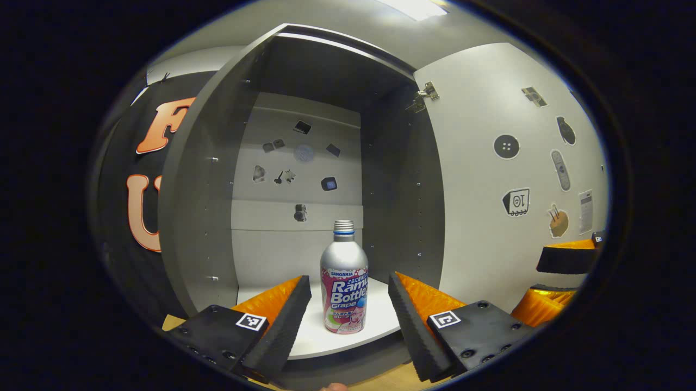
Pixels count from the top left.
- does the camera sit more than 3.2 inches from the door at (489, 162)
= yes
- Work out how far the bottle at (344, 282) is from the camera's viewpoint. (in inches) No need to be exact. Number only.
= 7
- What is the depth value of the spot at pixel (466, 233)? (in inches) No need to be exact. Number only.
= 9
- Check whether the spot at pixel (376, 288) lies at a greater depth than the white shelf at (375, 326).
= yes
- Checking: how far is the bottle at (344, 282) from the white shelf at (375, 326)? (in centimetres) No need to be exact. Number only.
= 14
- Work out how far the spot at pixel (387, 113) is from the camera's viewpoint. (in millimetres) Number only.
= 426
